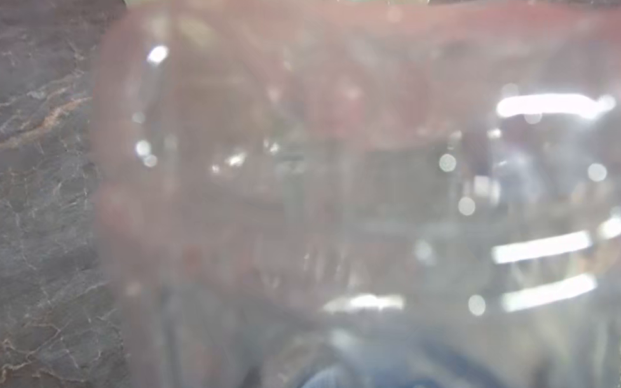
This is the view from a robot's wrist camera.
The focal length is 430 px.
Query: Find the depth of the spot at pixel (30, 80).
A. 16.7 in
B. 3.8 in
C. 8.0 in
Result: A
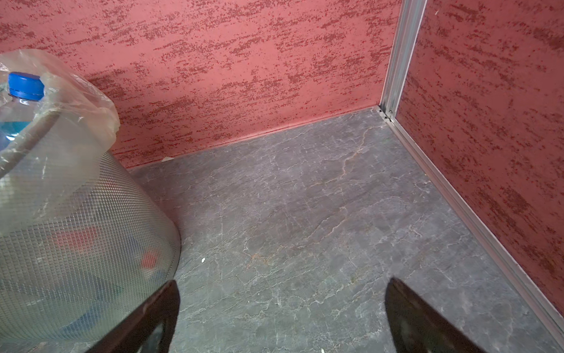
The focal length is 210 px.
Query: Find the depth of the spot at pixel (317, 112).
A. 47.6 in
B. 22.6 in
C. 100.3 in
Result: B
